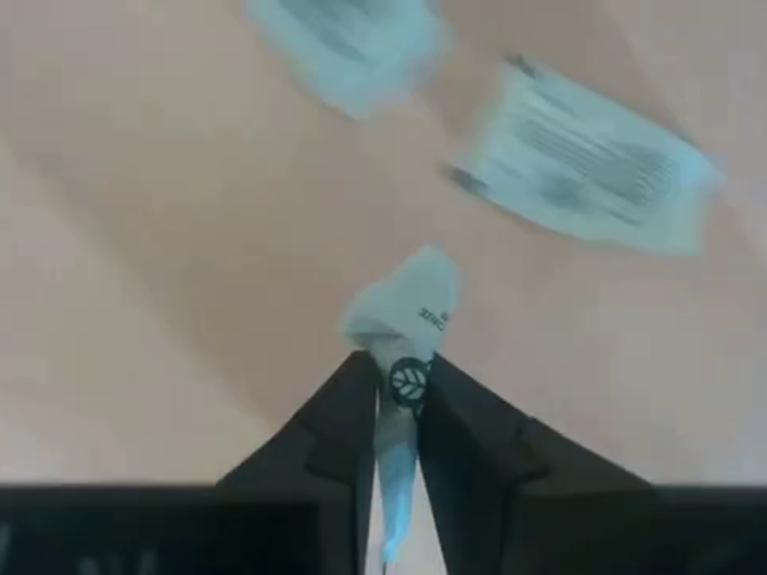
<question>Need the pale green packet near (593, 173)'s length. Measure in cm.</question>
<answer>approx. 6.0 cm</answer>
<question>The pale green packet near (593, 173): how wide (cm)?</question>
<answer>approx. 3.2 cm</answer>
